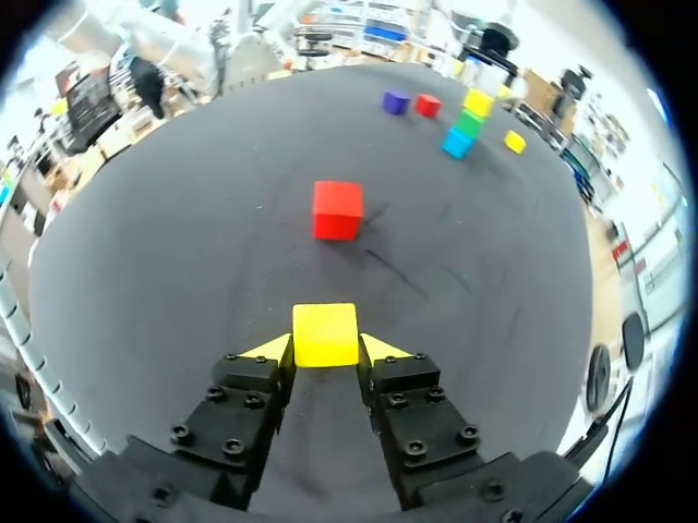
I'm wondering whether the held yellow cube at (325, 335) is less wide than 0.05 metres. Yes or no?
Yes
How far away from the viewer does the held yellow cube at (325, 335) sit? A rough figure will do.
10 centimetres.
